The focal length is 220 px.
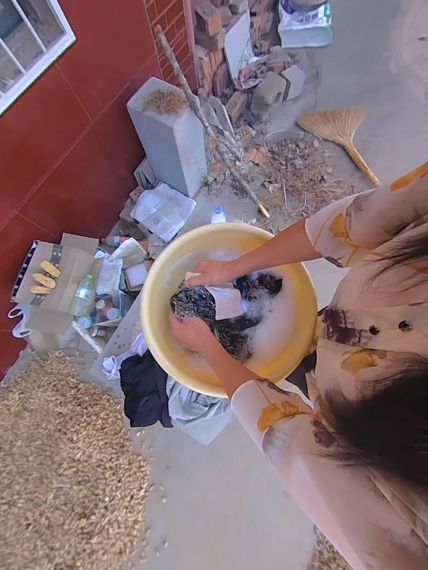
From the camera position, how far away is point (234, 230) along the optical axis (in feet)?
1.723

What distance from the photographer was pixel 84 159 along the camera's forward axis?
1321 millimetres

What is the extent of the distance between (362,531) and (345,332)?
0.667 feet

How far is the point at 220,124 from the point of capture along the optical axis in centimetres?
157.9

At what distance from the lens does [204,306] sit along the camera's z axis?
0.509 m

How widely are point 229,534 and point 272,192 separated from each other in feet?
6.633

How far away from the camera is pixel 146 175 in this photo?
149.8cm

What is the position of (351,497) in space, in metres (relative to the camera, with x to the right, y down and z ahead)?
(0.118, 0.182, 0.189)

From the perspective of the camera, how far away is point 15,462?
3.987 feet

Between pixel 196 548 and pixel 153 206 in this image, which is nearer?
pixel 196 548

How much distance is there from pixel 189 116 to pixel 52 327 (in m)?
1.261

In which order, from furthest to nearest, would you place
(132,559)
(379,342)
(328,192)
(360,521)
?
(328,192) → (132,559) → (379,342) → (360,521)

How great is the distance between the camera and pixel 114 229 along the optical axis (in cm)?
152.9

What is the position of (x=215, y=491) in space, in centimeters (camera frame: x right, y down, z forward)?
(0.5, 109.7, 116.8)

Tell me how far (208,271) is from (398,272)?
34.3 centimetres

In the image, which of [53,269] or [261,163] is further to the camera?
[261,163]

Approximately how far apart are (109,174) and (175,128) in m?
0.587

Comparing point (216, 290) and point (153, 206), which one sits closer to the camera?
point (216, 290)

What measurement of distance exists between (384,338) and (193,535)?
4.828 ft

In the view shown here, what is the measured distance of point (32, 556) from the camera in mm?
1068

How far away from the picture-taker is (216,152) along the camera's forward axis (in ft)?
4.172

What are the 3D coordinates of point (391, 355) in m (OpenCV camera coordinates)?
(0.175, 0.070, 0.218)

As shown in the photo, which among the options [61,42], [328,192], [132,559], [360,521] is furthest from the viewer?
[328,192]
